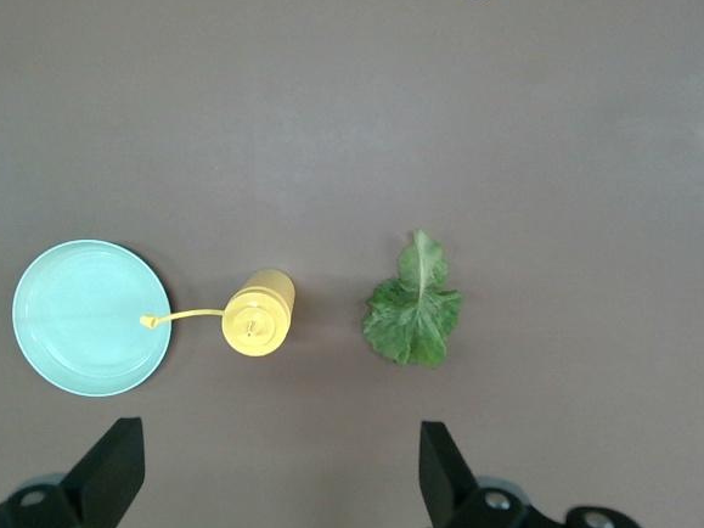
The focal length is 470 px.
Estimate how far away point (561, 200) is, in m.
0.584
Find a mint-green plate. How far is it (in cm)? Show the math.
Location: (84, 295)
Opposite edges: (34, 260), (149, 375)
Span in the image = √((149 - 34)² + (375 - 260)²) = 163 px
True span ≈ 19.8 cm
Distance from the camera = focal length · true span / span in the image = 470 · 19.8 / 163 = 57.1 cm
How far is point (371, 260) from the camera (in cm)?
59.5
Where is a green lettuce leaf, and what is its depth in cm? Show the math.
Location: (410, 319)
Opposite edges: (390, 359), (444, 260)
Span in the image = √((444 - 390)² + (359 - 260)²) = 113 px
True span ≈ 14.4 cm
Distance from the camera = focal length · true span / span in the image = 470 · 14.4 / 113 = 59.9 cm
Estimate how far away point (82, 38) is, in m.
0.566
